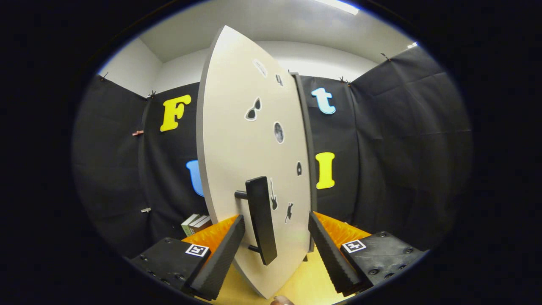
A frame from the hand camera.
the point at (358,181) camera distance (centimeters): 121.1
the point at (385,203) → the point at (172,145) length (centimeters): 188.5
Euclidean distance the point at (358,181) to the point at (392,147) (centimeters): 54.2
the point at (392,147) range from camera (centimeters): 85.6
